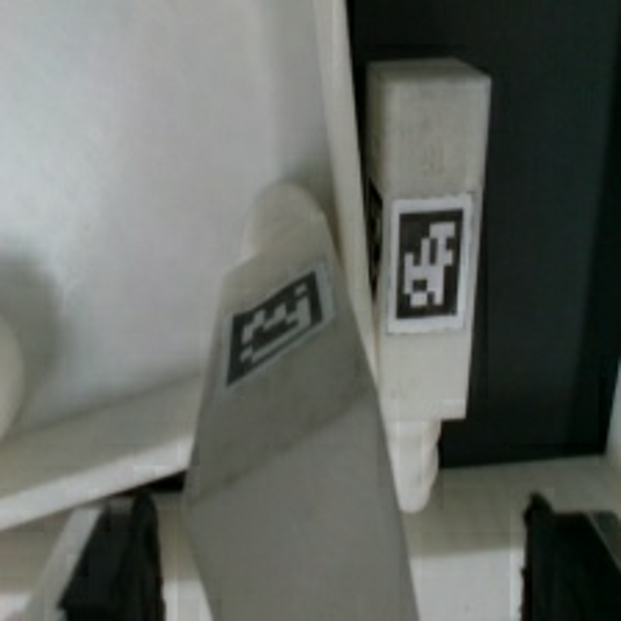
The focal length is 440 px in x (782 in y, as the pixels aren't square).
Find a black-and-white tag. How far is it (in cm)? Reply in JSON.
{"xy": [431, 237], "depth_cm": 13.4}
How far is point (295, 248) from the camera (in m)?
0.119
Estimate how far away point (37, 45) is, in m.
0.137
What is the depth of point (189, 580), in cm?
16.0
